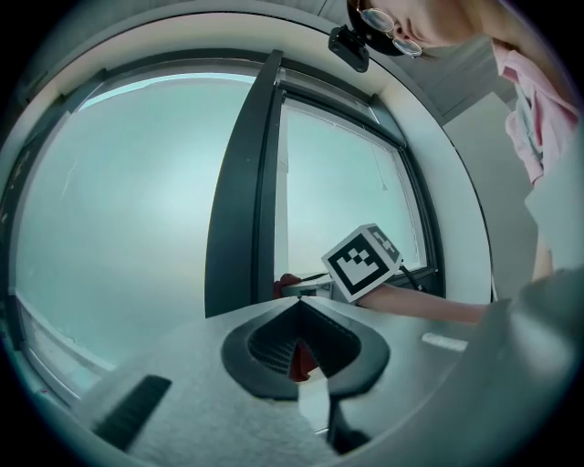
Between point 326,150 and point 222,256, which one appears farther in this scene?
point 326,150

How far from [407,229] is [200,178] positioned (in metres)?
0.894

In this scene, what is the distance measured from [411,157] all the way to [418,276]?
72.3 cm

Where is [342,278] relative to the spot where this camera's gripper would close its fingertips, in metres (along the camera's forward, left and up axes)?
(0.040, -0.047, -0.001)

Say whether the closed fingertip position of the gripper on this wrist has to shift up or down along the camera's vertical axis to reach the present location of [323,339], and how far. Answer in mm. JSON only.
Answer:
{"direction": "down", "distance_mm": 20}

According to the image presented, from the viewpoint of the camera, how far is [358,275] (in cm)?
14.2

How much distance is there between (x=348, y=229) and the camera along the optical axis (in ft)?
1.478

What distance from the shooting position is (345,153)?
1.788 feet

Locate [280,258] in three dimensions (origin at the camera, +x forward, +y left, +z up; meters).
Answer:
(0.355, 0.038, -0.071)

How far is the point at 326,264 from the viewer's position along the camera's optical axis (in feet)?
0.534

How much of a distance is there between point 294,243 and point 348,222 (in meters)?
0.212

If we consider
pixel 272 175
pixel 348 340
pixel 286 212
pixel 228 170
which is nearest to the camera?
pixel 348 340

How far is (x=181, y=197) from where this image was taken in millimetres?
298

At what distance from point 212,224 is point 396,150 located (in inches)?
41.55

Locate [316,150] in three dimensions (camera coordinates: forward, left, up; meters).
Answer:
(0.490, -0.082, 0.318)

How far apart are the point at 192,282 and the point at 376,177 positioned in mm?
804

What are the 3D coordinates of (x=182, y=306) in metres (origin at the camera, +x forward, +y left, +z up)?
(0.248, 0.265, -0.179)

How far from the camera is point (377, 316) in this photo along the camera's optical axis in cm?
6.9

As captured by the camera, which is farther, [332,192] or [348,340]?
[332,192]

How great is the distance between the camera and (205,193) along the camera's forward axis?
12.84 inches

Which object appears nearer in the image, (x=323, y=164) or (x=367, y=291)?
(x=367, y=291)

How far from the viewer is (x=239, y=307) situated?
0.198 meters

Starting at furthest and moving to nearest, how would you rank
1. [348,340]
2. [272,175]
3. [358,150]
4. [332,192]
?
[358,150] → [332,192] → [272,175] → [348,340]

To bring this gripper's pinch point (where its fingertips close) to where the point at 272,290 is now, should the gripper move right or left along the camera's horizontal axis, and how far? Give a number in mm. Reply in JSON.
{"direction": "left", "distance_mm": 51}

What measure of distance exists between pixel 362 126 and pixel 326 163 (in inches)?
13.97

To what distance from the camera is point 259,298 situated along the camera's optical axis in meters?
0.237

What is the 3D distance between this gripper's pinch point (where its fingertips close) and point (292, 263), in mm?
255
